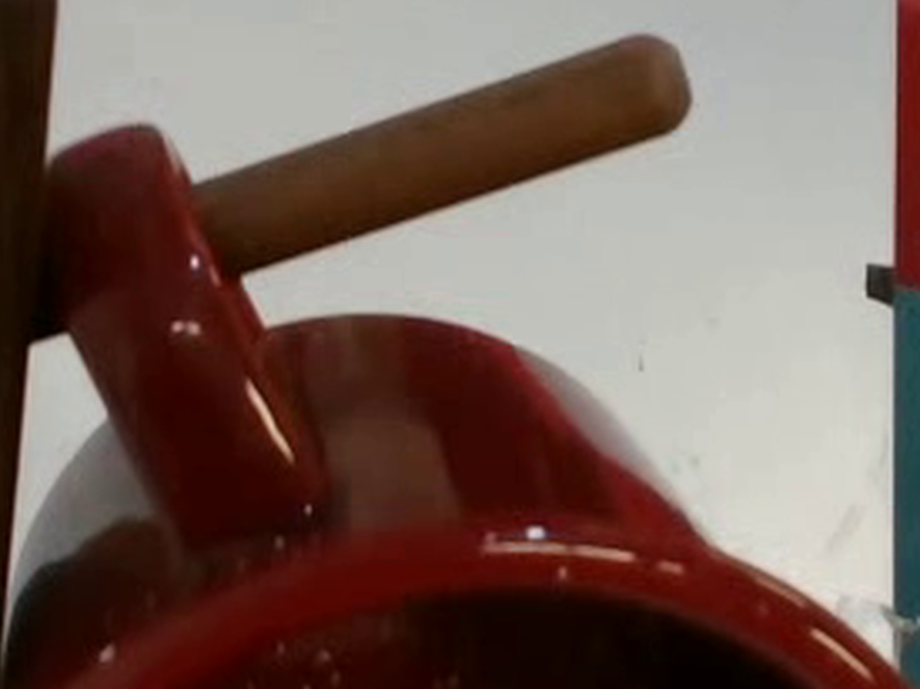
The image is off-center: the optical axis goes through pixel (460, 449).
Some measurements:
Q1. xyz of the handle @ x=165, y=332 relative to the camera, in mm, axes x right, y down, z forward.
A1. (-25, -10, 173)

